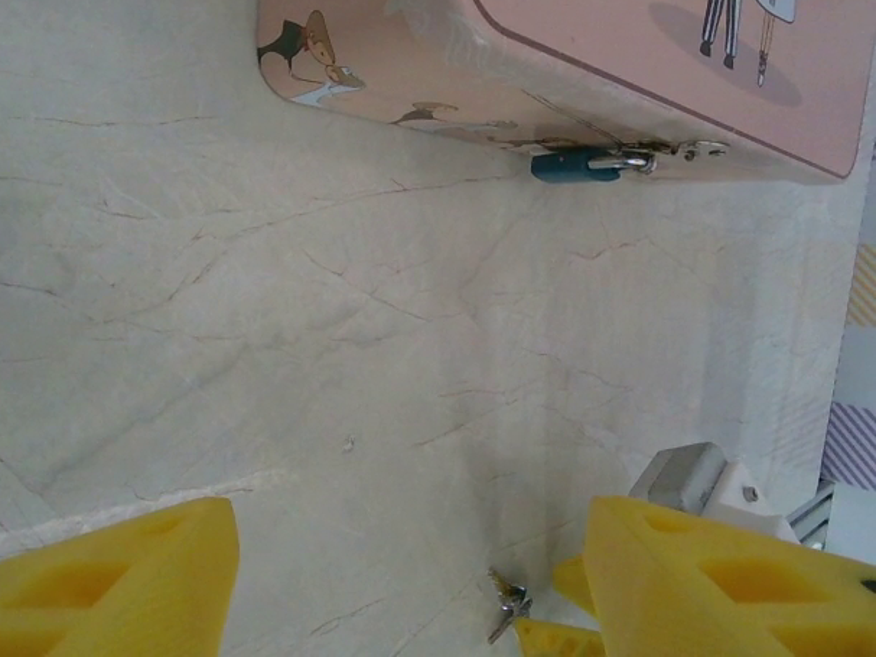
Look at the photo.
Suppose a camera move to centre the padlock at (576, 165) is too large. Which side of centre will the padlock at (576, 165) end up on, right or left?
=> left
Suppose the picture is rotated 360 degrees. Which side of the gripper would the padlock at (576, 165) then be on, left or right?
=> right
